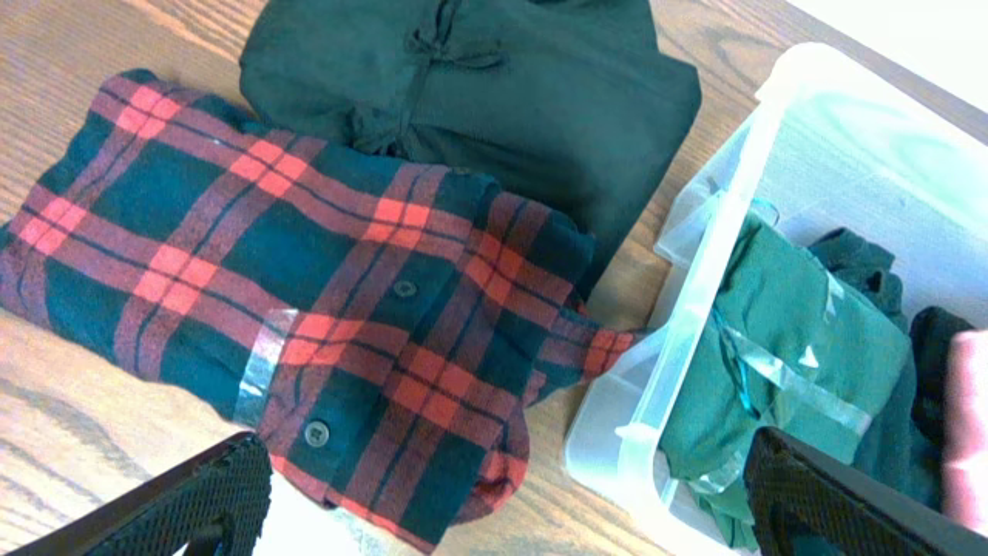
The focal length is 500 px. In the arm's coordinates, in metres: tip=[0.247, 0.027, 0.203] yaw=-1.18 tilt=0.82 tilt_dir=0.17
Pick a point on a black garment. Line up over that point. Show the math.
Black garment: pixel (527, 91)
Spot straight below the gripper: (421, 453)
Error right in the image ~ 0.056 m
Error up in the image ~ 0.220 m
Image right, in the arm's axes = (cos(yaw), sin(yaw)) = (cos(-1.18), sin(-1.18)) = (0.381, -0.925)
Image up, in the arm's axes = (-sin(yaw), cos(yaw)) = (0.925, 0.381)
Move = error right * image right + error up * image up = 0.056 * (0.381, -0.925) + 0.220 * (0.925, 0.381) = (0.225, 0.032) m
Target = tip + move = (0.247, 0.027) + (0.225, 0.032) = (0.472, 0.059) m
Distance to move = sqrt(0.225**2 + 0.032**2) = 0.227 m
Lined up already (within 0.02 m)? 0.227 >= 0.02, so no
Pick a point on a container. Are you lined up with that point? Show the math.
Container: pixel (842, 156)
Spot straight below the gripper: (421, 453)
Error right in the image ~ 0.252 m
Error up in the image ~ 0.179 m
Image right, in the arm's axes = (cos(yaw), sin(yaw)) = (cos(-1.18), sin(-1.18)) = (0.381, -0.925)
Image up, in the arm's axes = (-sin(yaw), cos(yaw)) = (0.925, 0.381)
Move = error right * image right + error up * image up = 0.252 * (0.381, -0.925) + 0.179 * (0.925, 0.381) = (0.262, -0.165) m
Target = tip + move = (0.247, 0.027) + (0.262, -0.165) = (0.509, -0.138) m
Distance to move = sqrt(0.262**2 + (-0.165)**2) = 0.310 m
Lined up (within 0.02 m)? 0.310 >= 0.02, so no
